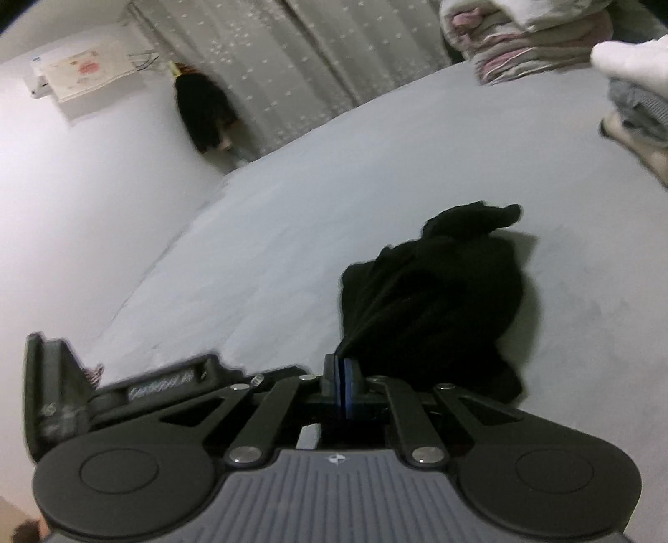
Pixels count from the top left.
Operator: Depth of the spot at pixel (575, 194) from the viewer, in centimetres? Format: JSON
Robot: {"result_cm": 23.4}
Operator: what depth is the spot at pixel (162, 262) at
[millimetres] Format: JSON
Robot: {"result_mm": 1156}
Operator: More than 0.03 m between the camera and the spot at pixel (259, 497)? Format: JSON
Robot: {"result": true}
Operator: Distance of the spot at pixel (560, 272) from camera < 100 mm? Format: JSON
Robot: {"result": false}
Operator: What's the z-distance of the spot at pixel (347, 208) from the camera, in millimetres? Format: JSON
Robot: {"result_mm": 488}
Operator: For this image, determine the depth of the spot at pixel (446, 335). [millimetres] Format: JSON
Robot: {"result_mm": 157}
